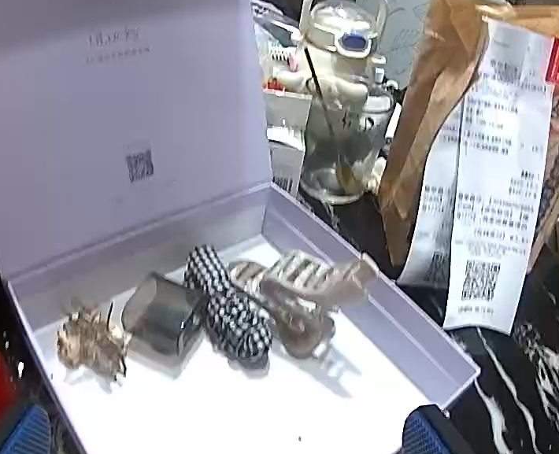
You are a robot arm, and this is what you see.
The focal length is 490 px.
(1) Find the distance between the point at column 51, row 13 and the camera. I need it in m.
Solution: ~0.252 meters.
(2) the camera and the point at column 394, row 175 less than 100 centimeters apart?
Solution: Yes.
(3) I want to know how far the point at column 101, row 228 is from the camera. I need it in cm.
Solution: ~31.2 centimeters.
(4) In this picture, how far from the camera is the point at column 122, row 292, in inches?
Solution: ~13.8 inches.
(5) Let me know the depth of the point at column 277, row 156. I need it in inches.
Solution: ~16.9 inches.
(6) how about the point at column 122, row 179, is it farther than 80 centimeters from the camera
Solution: No.
